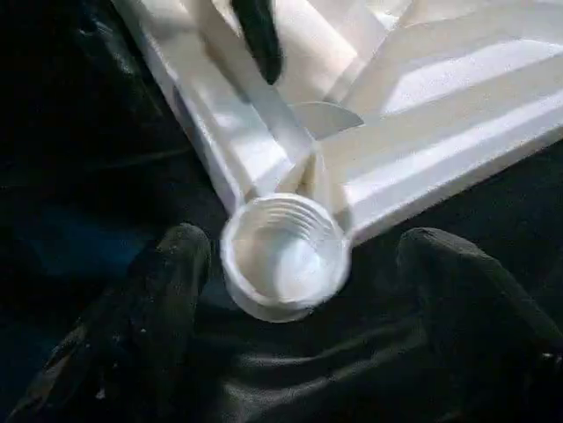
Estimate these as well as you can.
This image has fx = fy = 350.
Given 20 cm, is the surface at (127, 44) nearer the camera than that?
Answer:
Nope
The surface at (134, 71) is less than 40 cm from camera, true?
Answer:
Yep
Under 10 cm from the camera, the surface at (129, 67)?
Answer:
Nope
